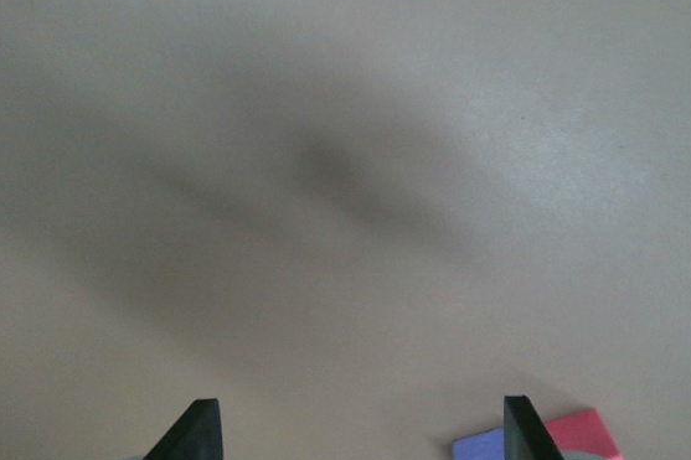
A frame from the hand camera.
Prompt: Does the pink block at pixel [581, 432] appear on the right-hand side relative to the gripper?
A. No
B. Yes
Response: B

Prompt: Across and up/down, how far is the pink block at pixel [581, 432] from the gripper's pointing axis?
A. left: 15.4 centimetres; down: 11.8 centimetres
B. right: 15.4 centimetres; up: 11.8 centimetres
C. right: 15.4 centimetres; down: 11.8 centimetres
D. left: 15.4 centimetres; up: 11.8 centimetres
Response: C

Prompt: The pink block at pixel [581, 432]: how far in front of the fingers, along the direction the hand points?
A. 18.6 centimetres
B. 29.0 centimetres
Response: A

